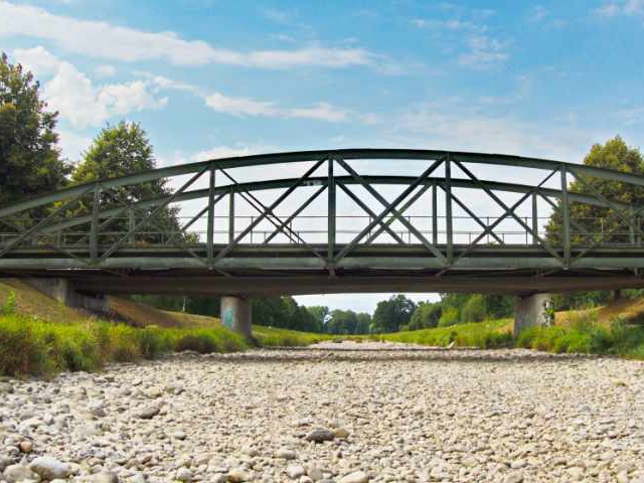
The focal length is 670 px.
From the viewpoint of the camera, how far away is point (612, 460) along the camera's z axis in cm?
865

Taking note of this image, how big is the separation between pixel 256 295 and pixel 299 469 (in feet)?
149

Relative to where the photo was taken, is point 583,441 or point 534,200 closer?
point 583,441

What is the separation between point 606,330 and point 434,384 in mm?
16442

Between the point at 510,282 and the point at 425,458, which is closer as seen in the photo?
the point at 425,458

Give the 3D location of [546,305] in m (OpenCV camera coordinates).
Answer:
(16.49, 4.69, 48.00)

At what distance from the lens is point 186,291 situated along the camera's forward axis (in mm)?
46144

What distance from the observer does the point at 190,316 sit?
2588 inches

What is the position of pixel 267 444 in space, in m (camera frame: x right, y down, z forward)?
(-0.77, 2.87, 9.59)

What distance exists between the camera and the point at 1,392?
12.5 metres

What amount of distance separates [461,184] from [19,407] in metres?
24.2

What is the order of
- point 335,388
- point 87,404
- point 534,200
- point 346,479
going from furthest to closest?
point 534,200 → point 335,388 → point 87,404 → point 346,479

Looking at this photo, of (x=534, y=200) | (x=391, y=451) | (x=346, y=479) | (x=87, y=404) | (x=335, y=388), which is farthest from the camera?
(x=534, y=200)

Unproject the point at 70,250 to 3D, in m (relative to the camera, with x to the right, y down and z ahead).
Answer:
(-12.62, 0.43, 35.02)

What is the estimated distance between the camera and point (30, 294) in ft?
138

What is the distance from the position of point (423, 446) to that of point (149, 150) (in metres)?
58.9

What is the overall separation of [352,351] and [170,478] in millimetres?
36479

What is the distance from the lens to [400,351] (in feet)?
145

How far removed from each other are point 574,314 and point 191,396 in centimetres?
5353

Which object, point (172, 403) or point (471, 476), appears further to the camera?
point (172, 403)

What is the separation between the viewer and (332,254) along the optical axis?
30.3 metres

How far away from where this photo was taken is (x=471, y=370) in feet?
72.0

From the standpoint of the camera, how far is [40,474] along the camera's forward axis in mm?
7522
